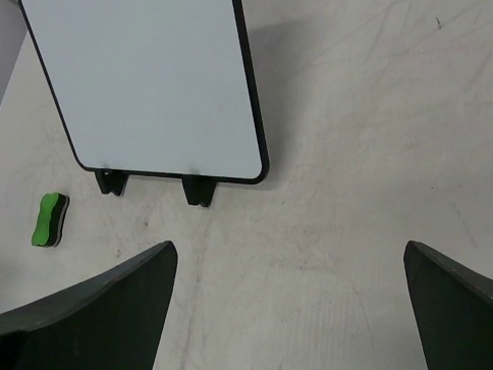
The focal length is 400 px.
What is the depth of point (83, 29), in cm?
39.0
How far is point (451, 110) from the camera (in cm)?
30.2
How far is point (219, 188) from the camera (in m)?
0.399
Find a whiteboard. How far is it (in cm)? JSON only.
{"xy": [139, 42], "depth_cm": 36.1}
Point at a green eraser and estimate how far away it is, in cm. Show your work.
Position in the image: (54, 203)
Opposite edges: (44, 246), (56, 193)
Size in pixels = √((56 - 44)² + (246 - 193)²) = 54 px
Physical size ≈ 7.0 cm
Distance from the camera = focal length × physical size / size in pixels = 400 × 7.0 / 54 = 51.9 cm
